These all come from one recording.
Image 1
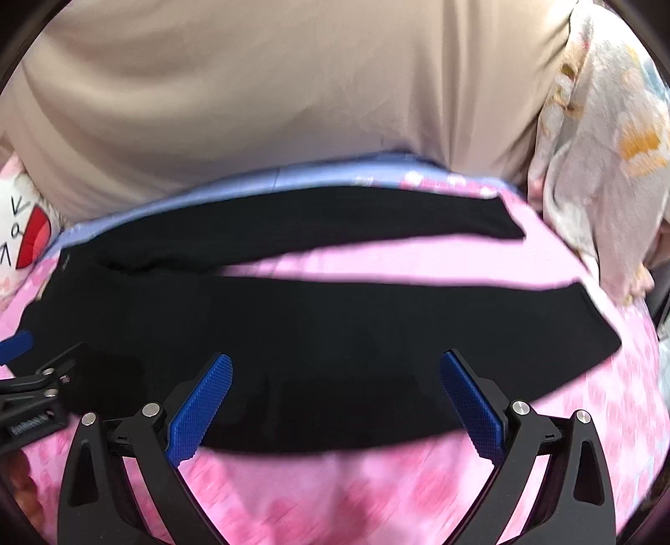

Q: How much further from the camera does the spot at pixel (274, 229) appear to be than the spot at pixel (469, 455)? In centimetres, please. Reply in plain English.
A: How much farther the spot at pixel (274, 229) is than the spot at pixel (469, 455) from the camera: 20.1 centimeters.
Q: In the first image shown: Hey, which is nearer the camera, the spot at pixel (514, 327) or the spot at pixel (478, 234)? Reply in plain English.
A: Comparing how far the spot at pixel (514, 327) and the spot at pixel (478, 234) are from the camera, the nearer is the spot at pixel (514, 327).
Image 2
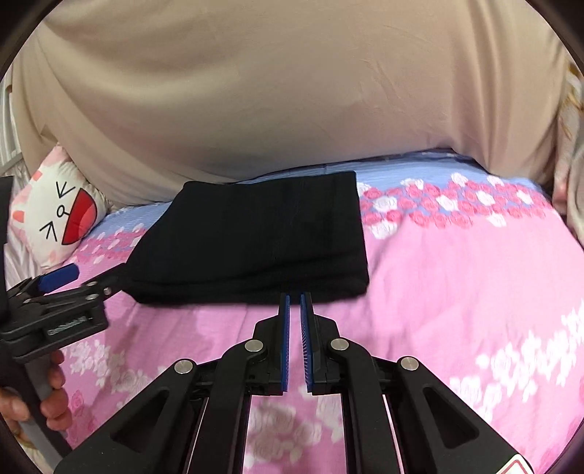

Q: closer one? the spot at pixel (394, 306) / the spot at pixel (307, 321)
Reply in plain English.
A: Comparing how far the spot at pixel (394, 306) and the spot at pixel (307, 321) are from the camera, the nearer is the spot at pixel (307, 321).
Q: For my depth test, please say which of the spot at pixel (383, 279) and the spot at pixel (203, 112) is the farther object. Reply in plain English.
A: When the spot at pixel (383, 279) and the spot at pixel (203, 112) are compared by camera distance, the farther is the spot at pixel (203, 112).
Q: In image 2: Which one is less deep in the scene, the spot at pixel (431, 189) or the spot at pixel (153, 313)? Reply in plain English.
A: Of the two, the spot at pixel (431, 189) and the spot at pixel (153, 313), the one nearest the camera is the spot at pixel (153, 313).
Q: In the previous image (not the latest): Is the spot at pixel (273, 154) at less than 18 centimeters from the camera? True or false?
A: False
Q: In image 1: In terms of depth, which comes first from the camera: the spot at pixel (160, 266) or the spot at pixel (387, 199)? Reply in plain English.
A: The nearer to the camera, of the spot at pixel (160, 266) and the spot at pixel (387, 199), is the spot at pixel (160, 266).
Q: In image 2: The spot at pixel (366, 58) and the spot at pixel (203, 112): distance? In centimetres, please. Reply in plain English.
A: As the crow flies, the spot at pixel (366, 58) to the spot at pixel (203, 112) is 27.1 centimeters.
